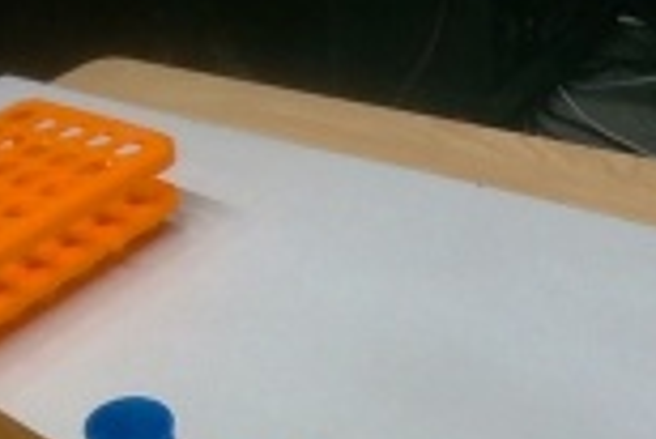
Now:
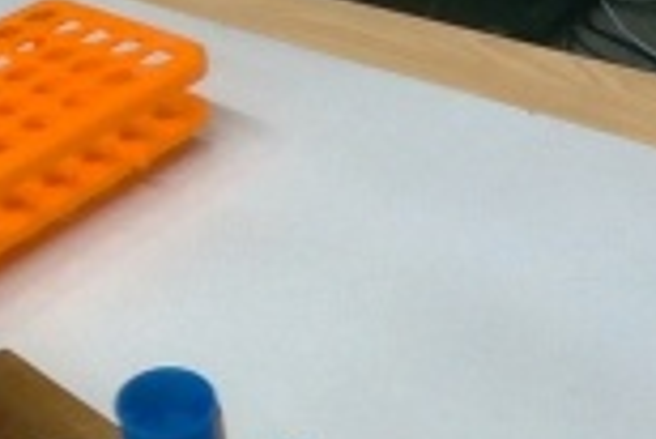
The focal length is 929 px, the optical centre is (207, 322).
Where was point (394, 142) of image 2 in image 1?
[352, 218]
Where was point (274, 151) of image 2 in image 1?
[241, 230]
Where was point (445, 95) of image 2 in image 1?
[399, 174]
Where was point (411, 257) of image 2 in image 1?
[371, 321]
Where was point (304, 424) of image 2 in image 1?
out of view
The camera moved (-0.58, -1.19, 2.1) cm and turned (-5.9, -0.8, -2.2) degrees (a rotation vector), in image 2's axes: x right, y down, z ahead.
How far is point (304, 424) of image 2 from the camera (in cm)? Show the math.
Match in image 1: out of view, so can't triangulate
Depth by eye ≈ 30.7 cm
